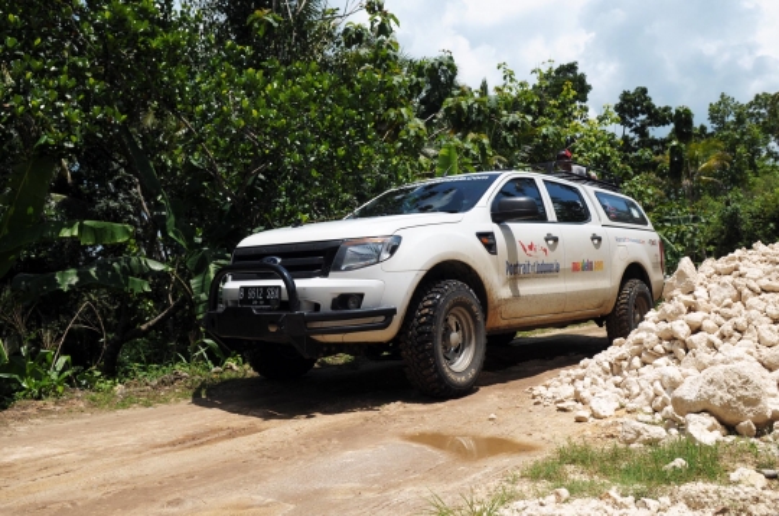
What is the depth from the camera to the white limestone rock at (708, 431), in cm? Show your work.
Edges: (685, 429), (726, 429)
Actual span parallel to the image plane ≈ 23.2 cm
Apparent span = 726 - 685 = 41 px
Focal length ≈ 750 px
Distance from the camera = focal length * actual span / apparent span = 750 * 23.2 / 41 = 424.4 cm
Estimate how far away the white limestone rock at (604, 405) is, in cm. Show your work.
Edges: (589, 405), (619, 405)
Actual span parallel to the image plane ≈ 20.9 cm
Apparent span = 619 - 589 = 30 px
Distance from the camera = focal length * actual span / apparent span = 750 * 20.9 / 30 = 522.5 cm
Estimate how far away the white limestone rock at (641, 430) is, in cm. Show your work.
Edges: (620, 432), (667, 432)
Actual span parallel to the image plane ≈ 26.9 cm
Apparent span = 667 - 620 = 47 px
Distance from the camera = focal length * actual span / apparent span = 750 * 26.9 / 47 = 429.3 cm
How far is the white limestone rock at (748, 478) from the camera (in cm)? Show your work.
Edges: (729, 473), (767, 482)
Actual span parallel to the image plane ≈ 17.7 cm
Apparent span = sqrt((767 - 729)^2 + (482 - 473)^2) = 39 px
Distance from the camera = focal length * actual span / apparent span = 750 * 17.7 / 39 = 340.4 cm
